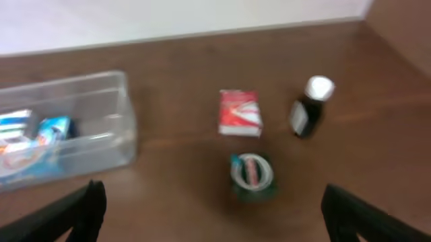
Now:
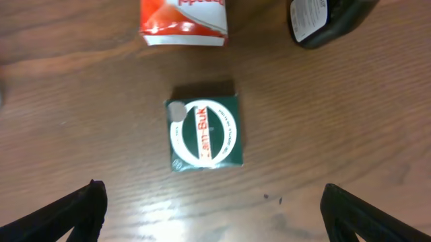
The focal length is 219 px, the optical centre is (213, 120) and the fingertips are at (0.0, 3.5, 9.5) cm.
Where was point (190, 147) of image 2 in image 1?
[244, 177]
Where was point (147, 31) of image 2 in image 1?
[221, 123]
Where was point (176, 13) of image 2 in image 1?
[236, 116]
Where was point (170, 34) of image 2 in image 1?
[233, 125]
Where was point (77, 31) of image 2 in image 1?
[183, 128]
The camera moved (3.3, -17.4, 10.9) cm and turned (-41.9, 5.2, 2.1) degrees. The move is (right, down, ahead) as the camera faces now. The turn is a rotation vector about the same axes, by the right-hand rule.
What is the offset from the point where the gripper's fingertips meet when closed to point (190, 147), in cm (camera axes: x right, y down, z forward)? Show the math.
Same point in image 1: (244, 177)
Lens distortion: small
Without the rotation = (244, 177) rotated by (41.9, -5.2, -2.1) degrees = (224, 6)
Disparity in y = 6 - 147 = -141 px
Pixels from centre = 6 - 120 = -114 px
Depth = (focal length · move down - pixels from centre · move ahead) / disparity = (219 · (-17.4) - (-114) · 10.9) / (-141) = (-3810.6 - (-1242.6)) / (-141) = -2568 / (-141) = 18.2 cm
Right of the camera = (x - centre x) · depth / focal length = (190 - 213) · 18.2 / 219 = -1.9 cm
Down from the camera = (y - centre y) · depth / focal length = (147 - 120) · 18.2 / 219 = 2.2 cm
Offset = (right, down, depth) - fingertips = (-1.9, 2.2, 18.2) - (0.0, 3.5, 9.5) = (-1.9, -1.3, 8.7) cm
If I closed now, would that point be between the fingertips? no
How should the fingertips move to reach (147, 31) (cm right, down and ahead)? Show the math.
Same point in image 1: (221, 123)
Lens distortion: small
Without the rotation = (221, 123) rotated by (41.9, -5.2, -2.1) degrees = (196, -71)
Disparity in y = -71 - 31 = -102 px
Pixels from centre = -71 - 120 = -191 px
Depth = (focal length · move down - pixels from centre · move ahead) / disparity = (219 · (-17.4) - (-191) · 10.9) / (-102) = (-3810.6 - (-2081.9)) / (-102) = -1728.7 / (-102) = 16.9 cm
Right of the camera = (x - centre x) · depth / focal length = (147 - 213) · 16.9 / 219 = -5.1 cm
Down from the camera = (y - centre y) · depth / focal length = (31 - 120) · 16.9 / 219 = -6.9 cm
Offset = (right, down, depth) - fingertips = (-5.1, -6.9, 16.9) - (0.0, 3.5, 9.5) = (-5.1, -10.4, 7.4) cm
If I closed now, would that point be between the fingertips? no
